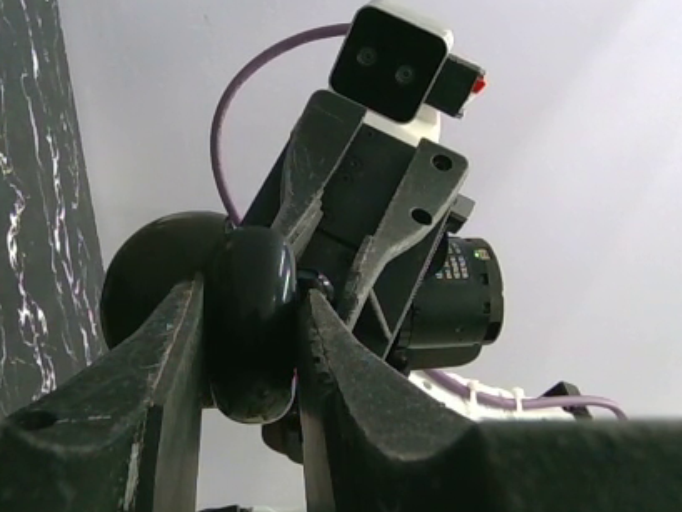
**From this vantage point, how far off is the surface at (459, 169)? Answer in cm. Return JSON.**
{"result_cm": 25}

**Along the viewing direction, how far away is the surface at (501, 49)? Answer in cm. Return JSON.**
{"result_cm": 74}

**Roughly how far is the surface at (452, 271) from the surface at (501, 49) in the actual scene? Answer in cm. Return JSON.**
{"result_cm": 50}

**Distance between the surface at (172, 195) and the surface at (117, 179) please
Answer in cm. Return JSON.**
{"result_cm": 7}

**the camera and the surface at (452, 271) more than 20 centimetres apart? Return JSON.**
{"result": true}

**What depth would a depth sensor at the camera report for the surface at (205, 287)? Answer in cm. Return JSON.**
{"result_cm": 14}

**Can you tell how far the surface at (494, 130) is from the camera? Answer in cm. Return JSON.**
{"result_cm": 76}

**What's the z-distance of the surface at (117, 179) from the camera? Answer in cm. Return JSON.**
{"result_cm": 74}

